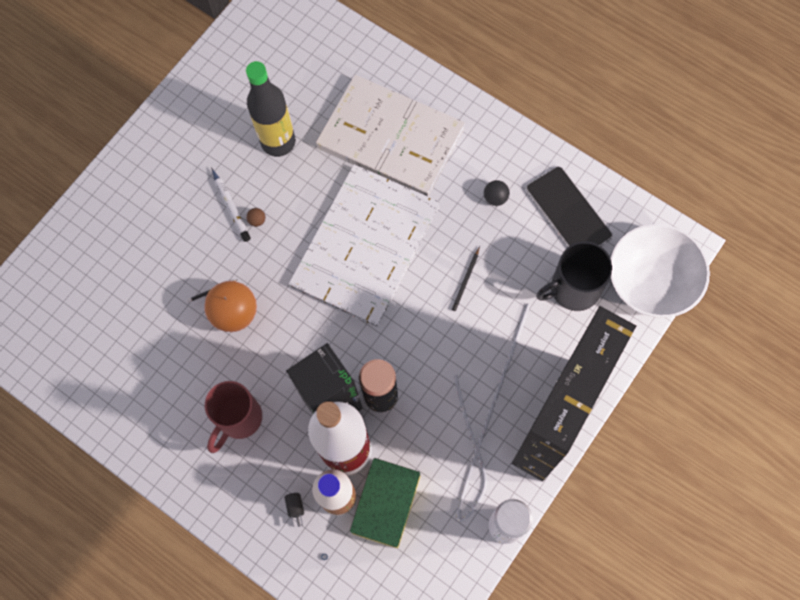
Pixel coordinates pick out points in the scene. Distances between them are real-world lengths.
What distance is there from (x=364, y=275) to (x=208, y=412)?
1.083 feet

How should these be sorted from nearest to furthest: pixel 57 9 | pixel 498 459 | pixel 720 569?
pixel 498 459 < pixel 720 569 < pixel 57 9

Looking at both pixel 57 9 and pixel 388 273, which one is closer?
pixel 388 273

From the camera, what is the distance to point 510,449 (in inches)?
60.02

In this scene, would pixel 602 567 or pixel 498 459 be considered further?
pixel 602 567

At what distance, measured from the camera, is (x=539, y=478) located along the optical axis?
149.6 cm

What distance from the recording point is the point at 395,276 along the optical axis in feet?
5.233

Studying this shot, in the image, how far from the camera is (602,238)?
5.292 ft

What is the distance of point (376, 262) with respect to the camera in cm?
160.3

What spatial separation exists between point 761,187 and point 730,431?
0.646m

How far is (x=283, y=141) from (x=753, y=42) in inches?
63.93

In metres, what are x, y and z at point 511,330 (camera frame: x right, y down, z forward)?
(0.176, 0.048, 1.580)

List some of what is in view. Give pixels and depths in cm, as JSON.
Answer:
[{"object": "can", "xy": [378, 385], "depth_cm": 142.2}, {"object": "book", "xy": [364, 245], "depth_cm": 161.2}]

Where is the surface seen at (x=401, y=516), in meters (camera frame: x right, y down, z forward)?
(0.002, 0.317, 1.467)

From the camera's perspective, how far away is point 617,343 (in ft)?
4.170

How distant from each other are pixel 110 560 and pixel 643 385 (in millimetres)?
1332

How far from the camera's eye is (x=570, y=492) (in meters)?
2.361

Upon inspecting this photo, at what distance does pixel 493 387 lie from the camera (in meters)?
1.554
